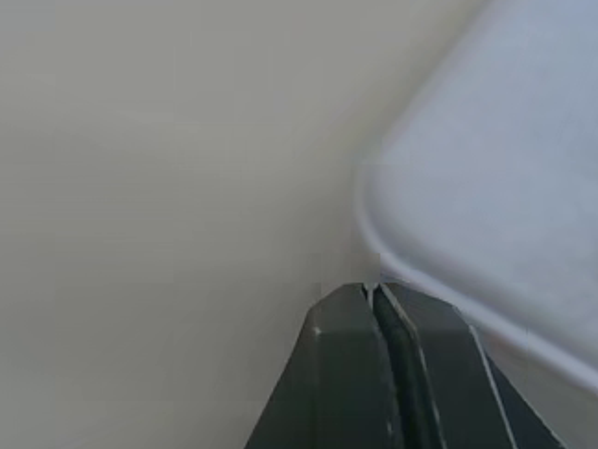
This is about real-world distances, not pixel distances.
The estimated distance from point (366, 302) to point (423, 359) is 0.012 m.
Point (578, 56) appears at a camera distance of 0.120 m.
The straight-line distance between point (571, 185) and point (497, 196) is 0.012 m.
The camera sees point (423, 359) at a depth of 0.068 m.
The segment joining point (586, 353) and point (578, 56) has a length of 0.055 m.
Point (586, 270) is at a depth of 0.093 m.
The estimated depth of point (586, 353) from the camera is 0.087 m.
